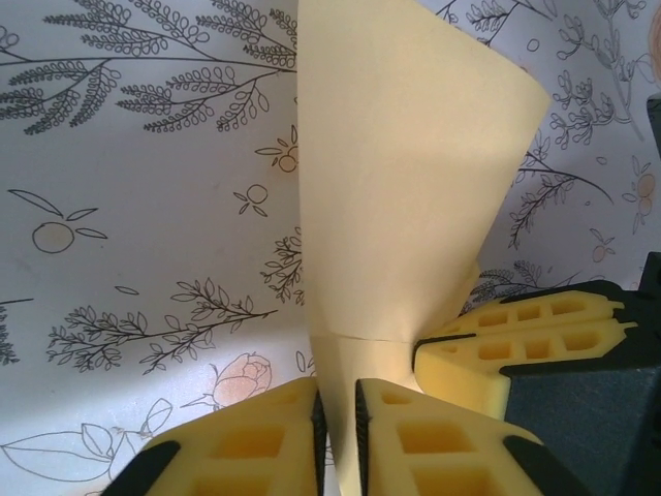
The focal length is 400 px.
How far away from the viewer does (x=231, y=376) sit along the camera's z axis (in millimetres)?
122

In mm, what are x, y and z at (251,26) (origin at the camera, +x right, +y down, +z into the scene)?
(-23, -61, 110)

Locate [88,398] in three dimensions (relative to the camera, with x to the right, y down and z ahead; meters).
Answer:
(-0.066, 0.040, 0.107)

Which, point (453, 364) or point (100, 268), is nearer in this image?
point (100, 268)

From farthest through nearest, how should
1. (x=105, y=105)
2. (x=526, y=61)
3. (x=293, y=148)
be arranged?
(x=526, y=61)
(x=293, y=148)
(x=105, y=105)

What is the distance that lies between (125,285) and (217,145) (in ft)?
0.148

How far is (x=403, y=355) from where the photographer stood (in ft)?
0.440

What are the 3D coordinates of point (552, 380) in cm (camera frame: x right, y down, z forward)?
(5.7, 3.5, 10.5)

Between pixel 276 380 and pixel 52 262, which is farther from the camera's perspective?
pixel 276 380

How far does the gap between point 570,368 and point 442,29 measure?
0.103 meters

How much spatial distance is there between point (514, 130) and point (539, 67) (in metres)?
0.037

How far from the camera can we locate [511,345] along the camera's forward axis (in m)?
0.124

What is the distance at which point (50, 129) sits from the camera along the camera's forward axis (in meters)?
0.095

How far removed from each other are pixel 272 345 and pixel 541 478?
0.087 meters

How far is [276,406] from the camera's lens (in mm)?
75

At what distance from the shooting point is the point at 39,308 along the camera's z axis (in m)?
0.100

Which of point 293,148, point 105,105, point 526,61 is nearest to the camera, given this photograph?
point 105,105

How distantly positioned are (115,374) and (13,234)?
0.143 ft

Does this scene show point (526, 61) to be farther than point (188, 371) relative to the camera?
Yes

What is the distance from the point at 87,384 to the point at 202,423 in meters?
0.059

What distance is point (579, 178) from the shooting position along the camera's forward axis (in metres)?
0.170

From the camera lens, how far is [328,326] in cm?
11.4

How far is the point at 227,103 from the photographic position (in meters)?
0.110
